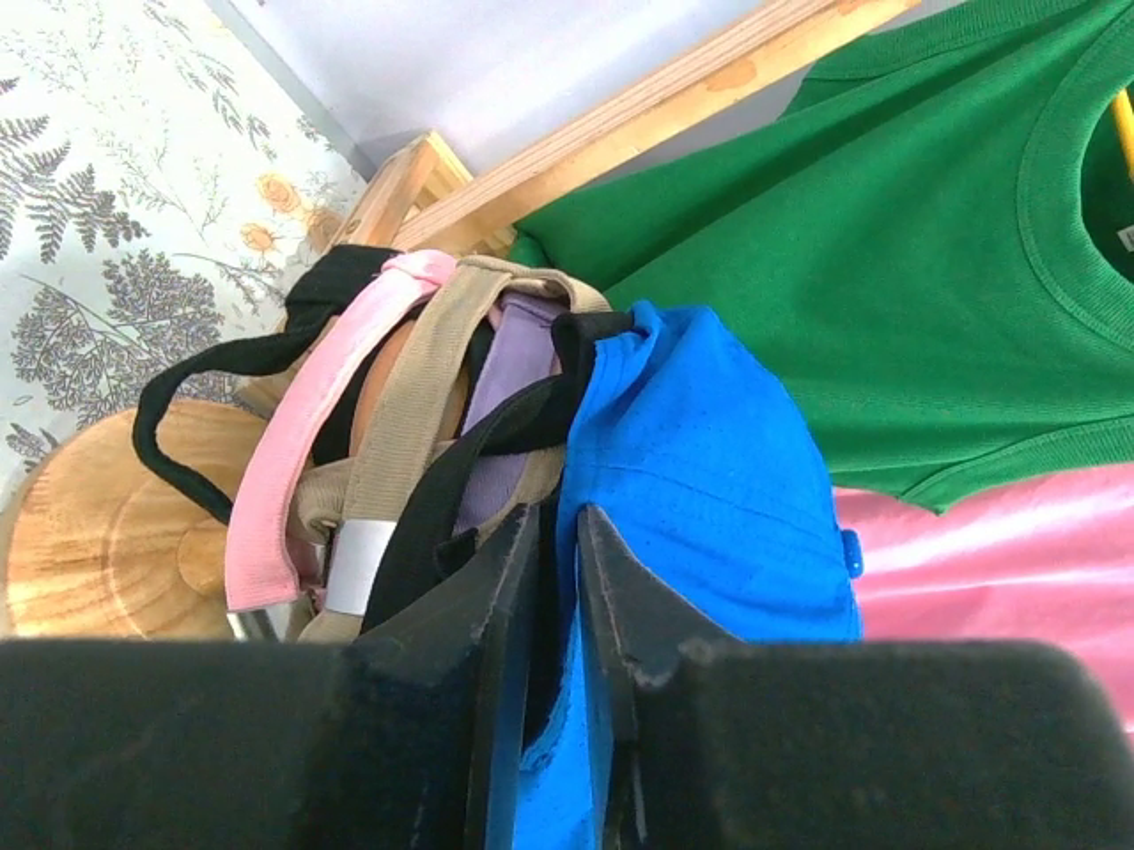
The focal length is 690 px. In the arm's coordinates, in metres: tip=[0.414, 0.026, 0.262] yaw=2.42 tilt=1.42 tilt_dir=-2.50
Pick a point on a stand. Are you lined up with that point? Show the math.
Stand: at (89, 533)
Where the gripper would land if lowered vertically: (553, 519)
Error right in the picture ≈ -0.013 m
Error up in the picture ≈ 0.034 m (measured in the arm's xy plane; from this camera angle, the point appears below the landing spot)
Picture right, in the arm's axes = (cos(yaw), sin(yaw)) = (cos(2.42), sin(2.42)) = (-0.751, 0.661)
Picture up, in the arm's axes = (-sin(yaw), cos(yaw)) = (-0.661, -0.751)
Move = error right × picture right + error up × picture up = -0.013 × (-0.751, 0.661) + 0.034 × (-0.661, -0.751) = (-0.013, -0.034) m
New position = tip + move = (0.414, 0.026) + (-0.013, -0.034) = (0.401, -0.008) m
Distance to move = √((-0.013)² + (-0.034)²) = 0.036 m
Lined up (within 0.02 m)? 0.036 ≥ 0.02, so no
